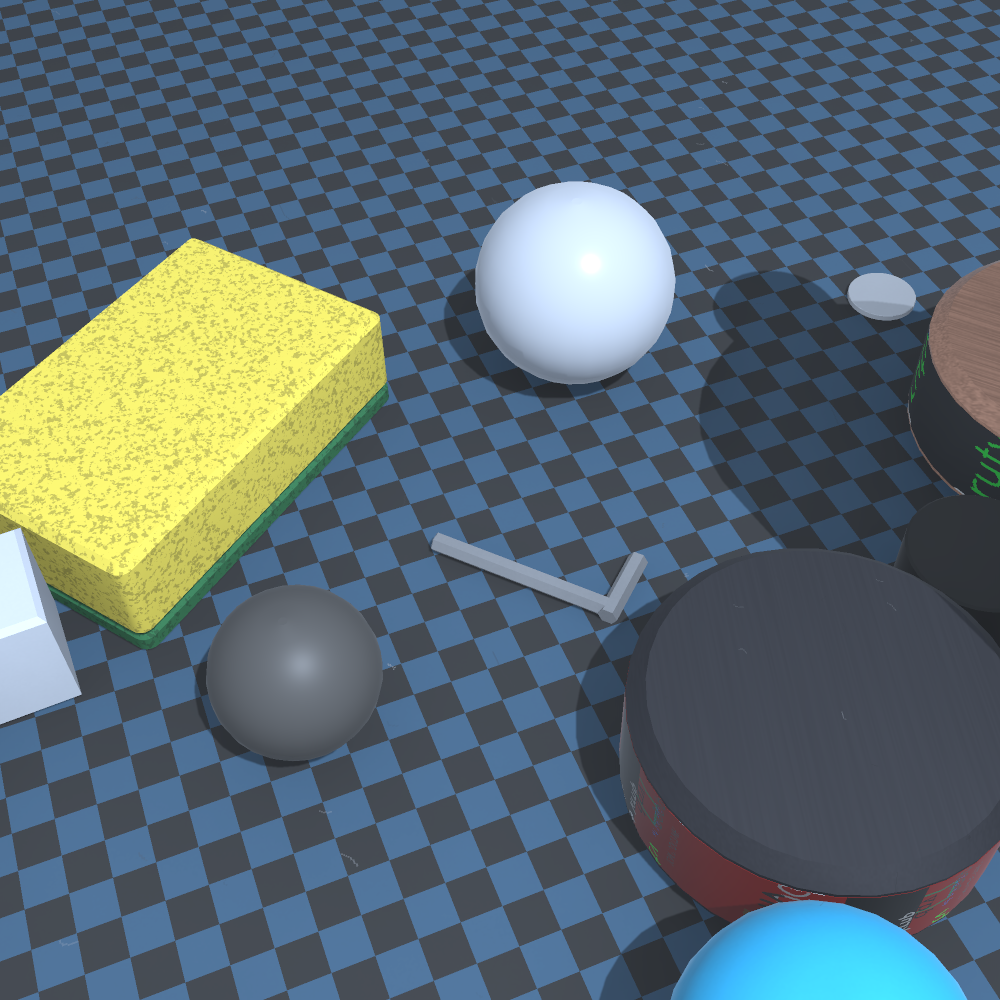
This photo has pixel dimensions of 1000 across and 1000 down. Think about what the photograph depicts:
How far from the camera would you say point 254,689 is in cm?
28.0

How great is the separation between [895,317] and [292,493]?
19.1cm

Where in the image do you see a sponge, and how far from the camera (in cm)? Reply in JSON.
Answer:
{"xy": [180, 432], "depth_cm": 33.1}

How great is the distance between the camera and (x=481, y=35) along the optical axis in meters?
0.515

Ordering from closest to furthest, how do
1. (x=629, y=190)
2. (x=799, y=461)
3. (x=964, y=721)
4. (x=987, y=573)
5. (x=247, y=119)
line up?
(x=964, y=721)
(x=987, y=573)
(x=799, y=461)
(x=629, y=190)
(x=247, y=119)

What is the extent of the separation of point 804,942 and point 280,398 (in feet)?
0.618

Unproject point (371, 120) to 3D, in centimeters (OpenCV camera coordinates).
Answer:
(-4.7, -13.8, 47.8)

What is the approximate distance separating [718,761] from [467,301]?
194 millimetres

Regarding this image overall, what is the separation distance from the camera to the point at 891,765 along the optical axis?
0.264 meters

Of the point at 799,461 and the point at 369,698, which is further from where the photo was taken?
the point at 799,461

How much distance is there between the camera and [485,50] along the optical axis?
50.8cm

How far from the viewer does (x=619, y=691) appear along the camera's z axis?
0.318 m

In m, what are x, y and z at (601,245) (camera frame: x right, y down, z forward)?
(0.027, -0.067, 0.346)

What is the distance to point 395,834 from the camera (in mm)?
294

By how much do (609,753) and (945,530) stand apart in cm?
9.9

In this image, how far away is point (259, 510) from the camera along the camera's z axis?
0.344m

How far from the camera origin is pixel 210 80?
49.8cm

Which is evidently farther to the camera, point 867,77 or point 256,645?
point 867,77
